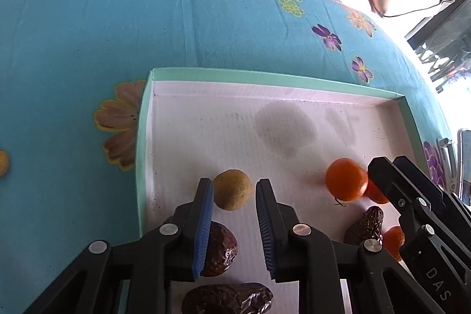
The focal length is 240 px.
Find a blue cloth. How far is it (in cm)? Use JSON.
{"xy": [63, 186], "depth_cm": 12.4}
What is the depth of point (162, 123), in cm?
16.1
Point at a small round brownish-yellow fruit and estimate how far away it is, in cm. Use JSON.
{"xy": [233, 187], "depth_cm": 13.8}
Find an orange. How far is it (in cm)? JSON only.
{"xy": [346, 177], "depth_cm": 15.7}
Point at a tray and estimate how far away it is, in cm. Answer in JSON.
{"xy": [205, 122], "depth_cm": 17.2}
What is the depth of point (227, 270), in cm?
13.2
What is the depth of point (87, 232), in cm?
11.8
